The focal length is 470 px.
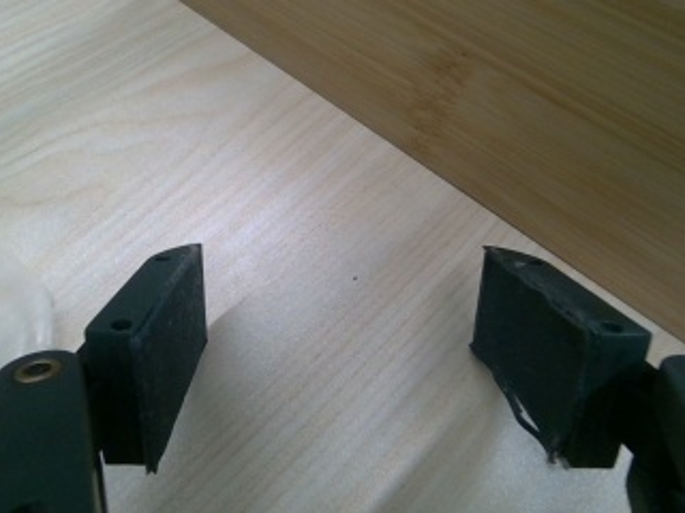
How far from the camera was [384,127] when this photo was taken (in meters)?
0.136

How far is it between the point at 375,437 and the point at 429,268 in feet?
0.142

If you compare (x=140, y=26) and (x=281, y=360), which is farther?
(x=140, y=26)

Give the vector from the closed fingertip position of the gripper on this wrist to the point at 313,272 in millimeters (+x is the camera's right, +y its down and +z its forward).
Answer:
(-7, -4, 2)

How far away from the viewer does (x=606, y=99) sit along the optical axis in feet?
0.294

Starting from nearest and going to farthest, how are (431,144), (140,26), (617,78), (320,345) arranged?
1. (617,78)
2. (320,345)
3. (431,144)
4. (140,26)

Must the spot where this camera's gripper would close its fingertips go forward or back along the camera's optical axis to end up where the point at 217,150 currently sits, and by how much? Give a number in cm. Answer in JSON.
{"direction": "forward", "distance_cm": 2.0}

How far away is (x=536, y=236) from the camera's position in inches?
4.87

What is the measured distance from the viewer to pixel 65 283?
110 mm

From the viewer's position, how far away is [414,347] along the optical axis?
0.109 meters

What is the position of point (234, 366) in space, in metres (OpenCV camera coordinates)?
(-0.024, 0.025, 0.103)

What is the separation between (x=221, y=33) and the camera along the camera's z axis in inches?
6.30

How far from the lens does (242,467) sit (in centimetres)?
9.3

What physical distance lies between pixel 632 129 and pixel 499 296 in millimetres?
40

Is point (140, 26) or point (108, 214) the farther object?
point (140, 26)

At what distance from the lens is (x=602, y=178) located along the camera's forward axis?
0.101 metres

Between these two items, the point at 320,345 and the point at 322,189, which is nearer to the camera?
the point at 320,345

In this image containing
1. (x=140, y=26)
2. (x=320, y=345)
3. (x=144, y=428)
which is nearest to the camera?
(x=144, y=428)

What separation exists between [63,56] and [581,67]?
156mm

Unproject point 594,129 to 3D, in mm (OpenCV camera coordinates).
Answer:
(49, -25, 95)

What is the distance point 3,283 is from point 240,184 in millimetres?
65

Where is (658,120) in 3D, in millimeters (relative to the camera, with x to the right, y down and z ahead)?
(55, -24, 86)

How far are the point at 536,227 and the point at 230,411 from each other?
87 millimetres

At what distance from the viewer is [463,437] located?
0.328ft

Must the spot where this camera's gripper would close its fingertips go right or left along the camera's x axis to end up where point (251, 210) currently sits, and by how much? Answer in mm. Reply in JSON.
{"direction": "left", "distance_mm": 25}

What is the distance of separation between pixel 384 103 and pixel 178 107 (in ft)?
0.209

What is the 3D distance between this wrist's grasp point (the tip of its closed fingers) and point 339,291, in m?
0.002
